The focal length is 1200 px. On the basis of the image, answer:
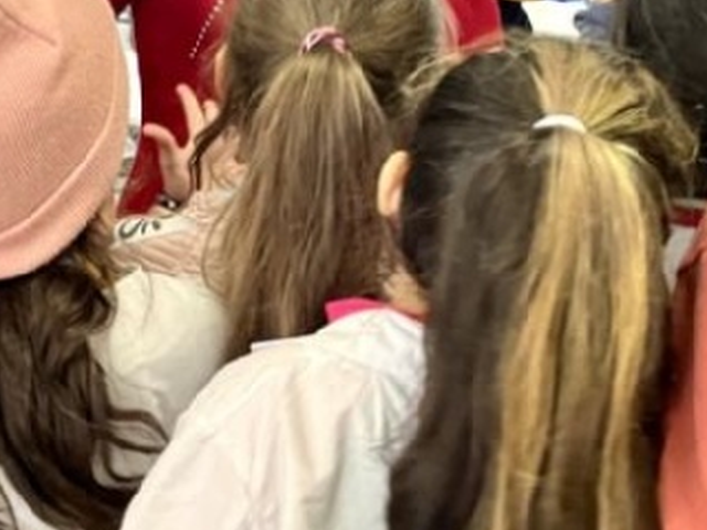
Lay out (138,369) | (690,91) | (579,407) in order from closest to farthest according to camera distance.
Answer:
(579,407)
(138,369)
(690,91)

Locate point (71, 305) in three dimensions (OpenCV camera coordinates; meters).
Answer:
(-0.22, 0.03, 0.90)

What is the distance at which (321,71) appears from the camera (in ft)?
3.41

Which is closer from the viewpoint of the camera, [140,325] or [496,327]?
[496,327]

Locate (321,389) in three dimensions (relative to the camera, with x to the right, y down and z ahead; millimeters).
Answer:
(-23, 86, 843)

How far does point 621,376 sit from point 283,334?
1.06 ft

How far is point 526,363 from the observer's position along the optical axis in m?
0.76

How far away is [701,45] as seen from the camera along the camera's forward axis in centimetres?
117

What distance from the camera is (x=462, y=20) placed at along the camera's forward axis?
1823 millimetres

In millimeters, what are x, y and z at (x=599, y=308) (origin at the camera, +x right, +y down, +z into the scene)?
(147, 25, 759)

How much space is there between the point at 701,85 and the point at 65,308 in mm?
644

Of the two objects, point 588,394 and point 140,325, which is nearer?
point 588,394

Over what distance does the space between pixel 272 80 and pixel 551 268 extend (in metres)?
0.40

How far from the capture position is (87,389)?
0.90m

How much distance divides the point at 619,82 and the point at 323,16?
38cm

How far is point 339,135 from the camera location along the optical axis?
103 centimetres

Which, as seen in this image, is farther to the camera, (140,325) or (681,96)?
(681,96)

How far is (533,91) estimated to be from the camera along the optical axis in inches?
32.2

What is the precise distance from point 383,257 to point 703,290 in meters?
0.31

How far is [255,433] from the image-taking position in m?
0.83

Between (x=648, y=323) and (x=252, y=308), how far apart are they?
352 mm

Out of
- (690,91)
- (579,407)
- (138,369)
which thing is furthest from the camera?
(690,91)

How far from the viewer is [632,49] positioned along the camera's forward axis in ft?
3.95
